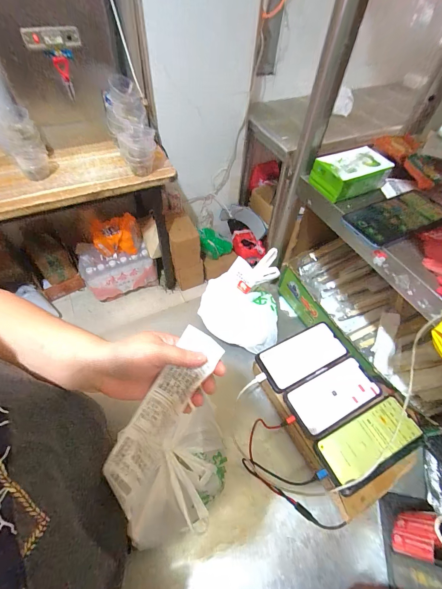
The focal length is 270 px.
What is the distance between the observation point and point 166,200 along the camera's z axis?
126.8 centimetres

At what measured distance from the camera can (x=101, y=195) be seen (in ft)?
3.108

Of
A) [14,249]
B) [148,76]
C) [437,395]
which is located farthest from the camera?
[14,249]

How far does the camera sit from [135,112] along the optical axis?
3.116ft

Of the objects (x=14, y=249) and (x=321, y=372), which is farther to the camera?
(x=14, y=249)

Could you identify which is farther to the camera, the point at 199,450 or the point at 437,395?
the point at 437,395

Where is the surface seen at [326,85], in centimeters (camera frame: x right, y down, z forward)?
(14.4, -28.7, 37.2)

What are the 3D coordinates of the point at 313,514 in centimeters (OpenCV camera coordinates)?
(14.7, 35.0, 43.2)

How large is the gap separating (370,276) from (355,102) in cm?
105.9

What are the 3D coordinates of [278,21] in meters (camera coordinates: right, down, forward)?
(0.206, -0.972, 0.970)

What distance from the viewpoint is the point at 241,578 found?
0.390 metres

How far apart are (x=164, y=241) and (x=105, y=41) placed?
76.4 centimetres

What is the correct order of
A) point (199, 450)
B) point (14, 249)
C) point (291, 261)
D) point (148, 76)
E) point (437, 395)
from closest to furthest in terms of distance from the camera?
point (199, 450) < point (437, 395) < point (291, 261) < point (148, 76) < point (14, 249)

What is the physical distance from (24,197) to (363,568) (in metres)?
1.206

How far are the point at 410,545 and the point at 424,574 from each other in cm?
3.9

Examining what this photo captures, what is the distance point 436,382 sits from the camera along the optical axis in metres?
0.451

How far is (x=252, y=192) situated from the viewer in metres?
1.570

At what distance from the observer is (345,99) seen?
1152 millimetres

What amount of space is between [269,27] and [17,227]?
1406mm

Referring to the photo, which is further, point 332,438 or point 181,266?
point 181,266

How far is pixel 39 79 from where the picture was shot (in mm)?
931

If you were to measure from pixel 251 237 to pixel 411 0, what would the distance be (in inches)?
40.86

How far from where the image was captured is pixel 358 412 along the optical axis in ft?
1.424
